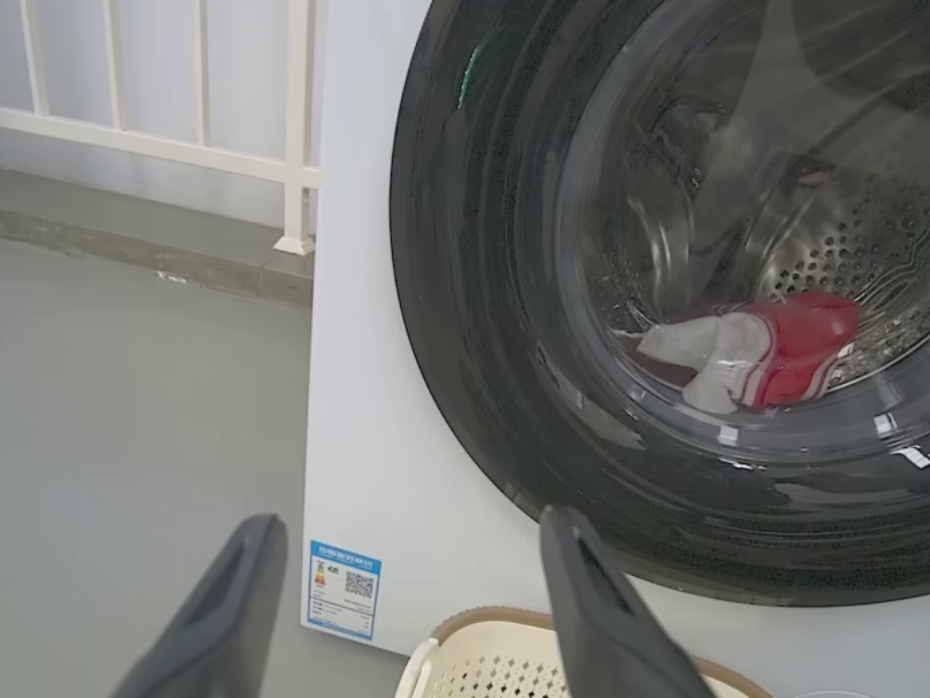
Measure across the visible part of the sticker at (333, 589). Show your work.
Real span ≈ 6.1 cm
Edges: (309, 586), (377, 595)
Span in pixels = √((377 - 309)² + (595 - 586)²) = 69 px
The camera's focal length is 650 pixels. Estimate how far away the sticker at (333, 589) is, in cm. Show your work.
Distance from the camera = focal length · real span / span in pixels = 650 · 6.1 / 69 = 57.5 cm
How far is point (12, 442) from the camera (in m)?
0.801
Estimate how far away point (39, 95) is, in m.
1.103
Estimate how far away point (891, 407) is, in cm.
41.1
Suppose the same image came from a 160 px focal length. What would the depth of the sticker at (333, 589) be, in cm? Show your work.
Distance from the camera = focal length · real span / span in pixels = 160 · 6.1 / 69 = 14.1 cm
